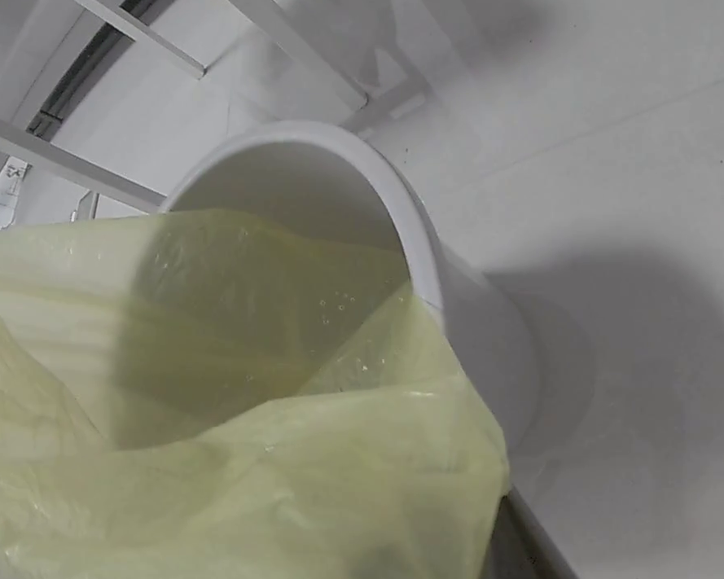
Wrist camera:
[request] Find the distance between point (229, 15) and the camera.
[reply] 83.0 cm
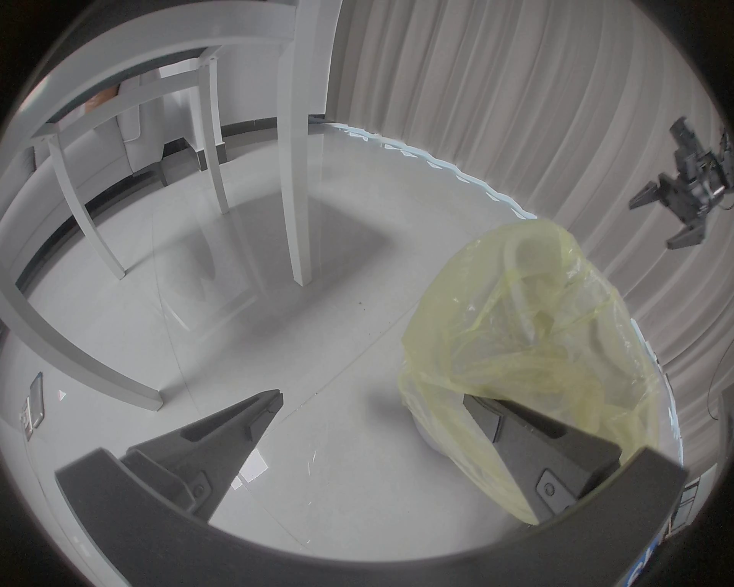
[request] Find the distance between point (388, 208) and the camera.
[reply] 59.9 cm
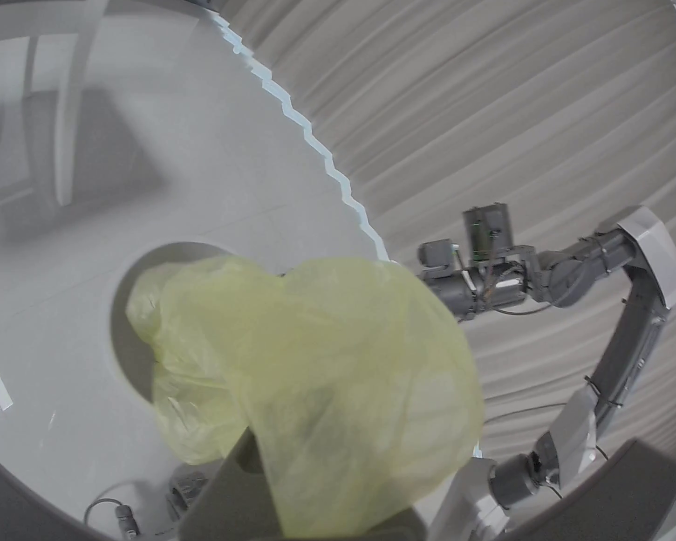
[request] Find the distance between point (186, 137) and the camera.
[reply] 57.4 cm
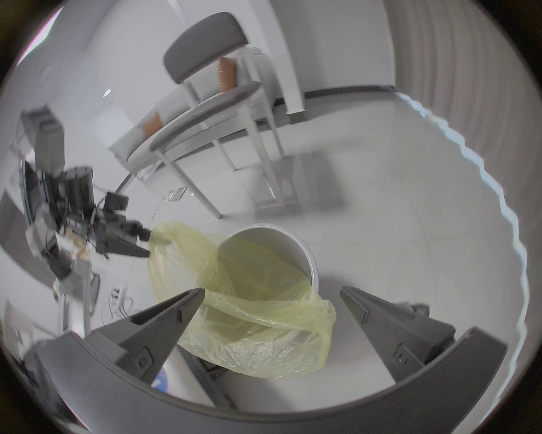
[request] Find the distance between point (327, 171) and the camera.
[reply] 65.4 cm
